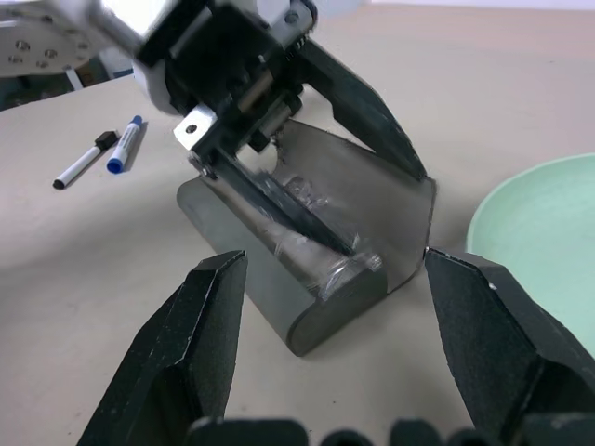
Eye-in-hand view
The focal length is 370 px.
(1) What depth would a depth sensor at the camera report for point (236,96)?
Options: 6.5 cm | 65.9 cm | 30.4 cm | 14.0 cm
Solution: 14.0 cm
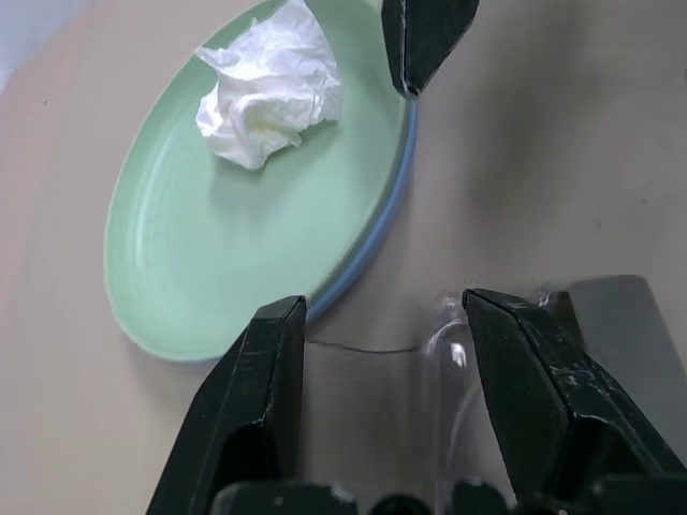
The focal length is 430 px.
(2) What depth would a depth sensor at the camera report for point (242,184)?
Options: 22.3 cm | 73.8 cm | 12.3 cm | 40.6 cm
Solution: 22.3 cm
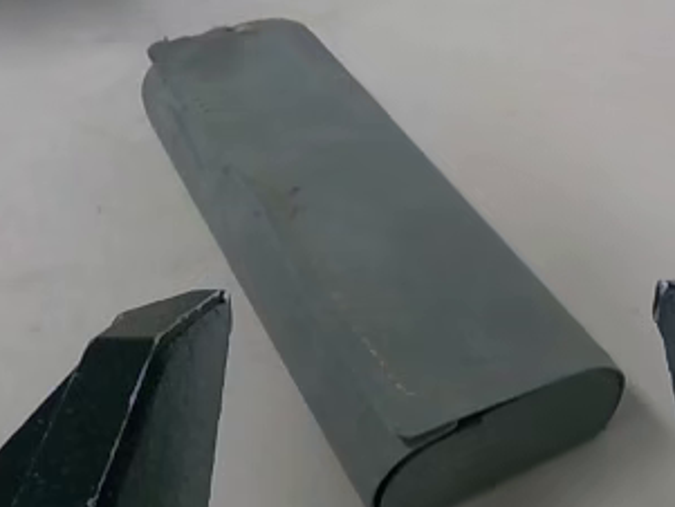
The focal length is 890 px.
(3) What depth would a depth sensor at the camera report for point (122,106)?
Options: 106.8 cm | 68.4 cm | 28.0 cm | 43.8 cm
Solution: 28.0 cm
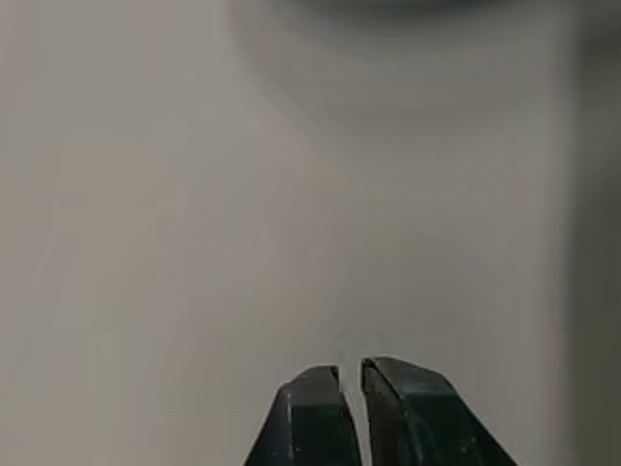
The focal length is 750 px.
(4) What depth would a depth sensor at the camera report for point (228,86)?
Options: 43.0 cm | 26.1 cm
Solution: 26.1 cm
